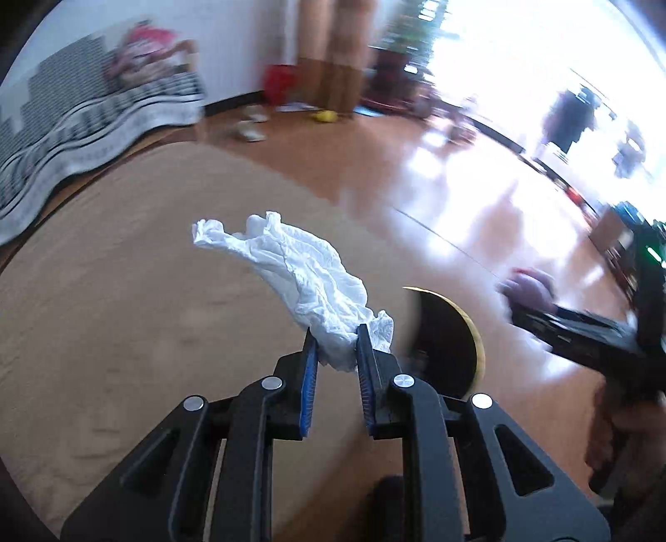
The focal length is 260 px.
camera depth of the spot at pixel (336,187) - 106.3 cm
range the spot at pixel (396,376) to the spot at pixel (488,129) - 324.4 cm
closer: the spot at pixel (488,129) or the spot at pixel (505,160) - the spot at pixel (505,160)
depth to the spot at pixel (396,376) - 7.6 cm
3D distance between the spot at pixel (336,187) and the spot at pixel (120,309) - 99.4 cm
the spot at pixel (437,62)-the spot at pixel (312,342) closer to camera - the spot at pixel (312,342)
